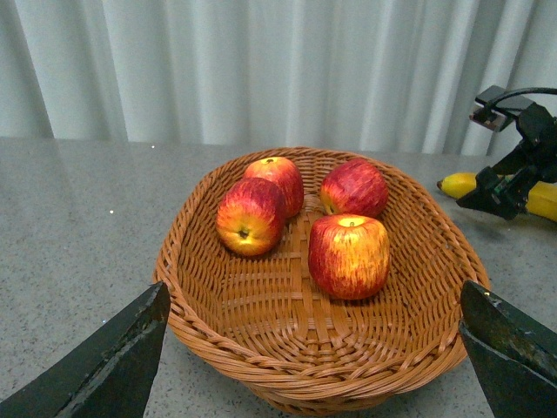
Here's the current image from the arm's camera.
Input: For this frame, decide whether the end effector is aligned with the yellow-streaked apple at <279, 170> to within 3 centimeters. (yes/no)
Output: no
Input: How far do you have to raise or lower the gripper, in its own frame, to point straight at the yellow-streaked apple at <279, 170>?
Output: 8 centimeters down
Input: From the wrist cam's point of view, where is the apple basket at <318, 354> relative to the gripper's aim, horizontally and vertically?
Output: 2 centimeters to the right, 14 centimeters down
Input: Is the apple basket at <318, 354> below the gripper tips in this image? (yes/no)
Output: yes
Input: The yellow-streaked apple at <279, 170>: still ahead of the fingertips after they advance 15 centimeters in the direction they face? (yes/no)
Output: yes
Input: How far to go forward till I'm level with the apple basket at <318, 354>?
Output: 9 centimeters
